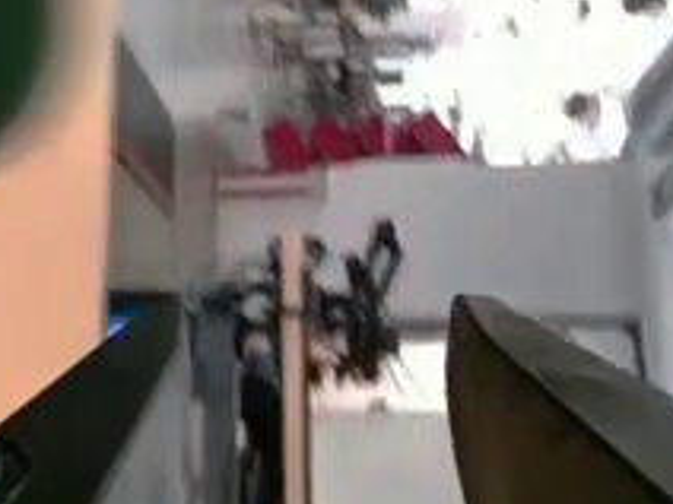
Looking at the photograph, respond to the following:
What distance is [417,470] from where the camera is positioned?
335.0 centimetres

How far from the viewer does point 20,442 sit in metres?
0.071

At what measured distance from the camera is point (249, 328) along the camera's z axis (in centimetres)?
338.0

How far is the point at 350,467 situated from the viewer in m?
3.329

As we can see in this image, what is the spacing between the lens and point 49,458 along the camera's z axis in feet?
0.225

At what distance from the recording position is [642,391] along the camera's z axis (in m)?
0.087

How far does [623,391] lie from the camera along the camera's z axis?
86mm

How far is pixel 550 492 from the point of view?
0.085 m
